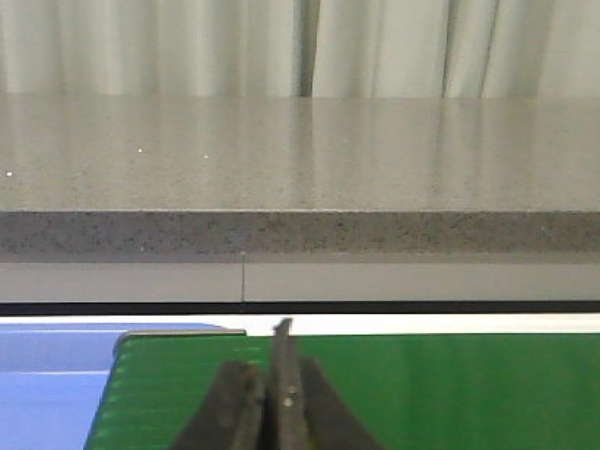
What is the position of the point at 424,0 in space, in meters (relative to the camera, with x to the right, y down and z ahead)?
(0.176, -0.318, 1.048)

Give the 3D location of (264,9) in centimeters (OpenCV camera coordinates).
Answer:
(-5.1, -31.0, 104.9)

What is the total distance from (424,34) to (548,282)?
1.795 ft

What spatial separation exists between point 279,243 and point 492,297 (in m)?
0.192

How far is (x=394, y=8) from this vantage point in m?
1.047

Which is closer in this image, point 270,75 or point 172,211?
point 172,211

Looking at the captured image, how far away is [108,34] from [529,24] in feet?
2.007

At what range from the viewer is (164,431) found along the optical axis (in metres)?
0.346

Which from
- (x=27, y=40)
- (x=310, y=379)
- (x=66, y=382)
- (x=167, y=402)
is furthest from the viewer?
(x=27, y=40)

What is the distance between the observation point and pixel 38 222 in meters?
0.578

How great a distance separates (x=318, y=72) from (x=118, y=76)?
297 mm

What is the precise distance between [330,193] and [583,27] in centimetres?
64.2

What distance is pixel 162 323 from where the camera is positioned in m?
0.521

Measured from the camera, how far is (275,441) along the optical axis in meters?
0.089

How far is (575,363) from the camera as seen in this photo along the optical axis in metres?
0.421

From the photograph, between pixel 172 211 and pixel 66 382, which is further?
pixel 172 211

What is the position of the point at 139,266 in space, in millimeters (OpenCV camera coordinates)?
(-135, 35, 599)

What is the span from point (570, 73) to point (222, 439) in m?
1.133

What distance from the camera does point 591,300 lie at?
0.639m

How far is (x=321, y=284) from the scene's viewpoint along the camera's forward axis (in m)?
0.618

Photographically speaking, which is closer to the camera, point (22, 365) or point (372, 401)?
point (372, 401)

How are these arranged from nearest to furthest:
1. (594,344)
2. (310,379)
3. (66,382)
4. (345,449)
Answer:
(345,449)
(310,379)
(594,344)
(66,382)

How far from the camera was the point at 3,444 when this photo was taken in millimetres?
434
